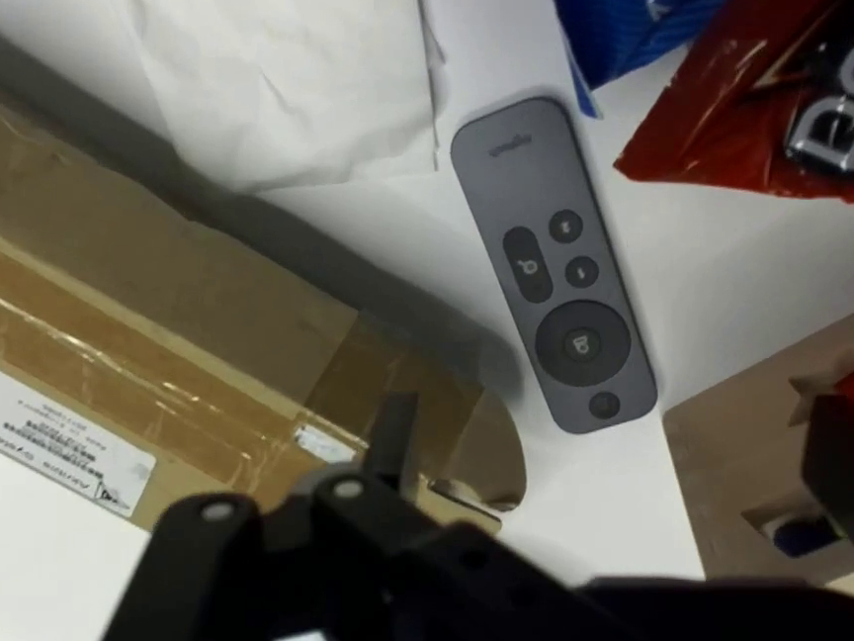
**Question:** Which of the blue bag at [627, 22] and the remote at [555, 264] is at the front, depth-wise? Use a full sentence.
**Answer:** Between the blue bag at [627, 22] and the remote at [555, 264], the one more in the foreground is the blue bag.

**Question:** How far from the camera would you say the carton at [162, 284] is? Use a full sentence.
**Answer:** In this image, the depth of the carton at [162, 284] is roughly 0.236m.

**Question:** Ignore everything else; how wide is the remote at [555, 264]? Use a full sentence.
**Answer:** The remote at [555, 264] measures 0.047m across.

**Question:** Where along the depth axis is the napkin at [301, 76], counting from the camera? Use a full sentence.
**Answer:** The napkin at [301, 76] has a depth from the camera of 0.267m.

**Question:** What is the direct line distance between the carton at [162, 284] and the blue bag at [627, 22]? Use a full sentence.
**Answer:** The vector from the carton at [162, 284] to the blue bag at [627, 22] has a length of 0.164m.

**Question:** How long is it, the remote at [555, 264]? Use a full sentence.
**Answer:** The span of the remote at [555, 264] along its longest direction is 0.139m.

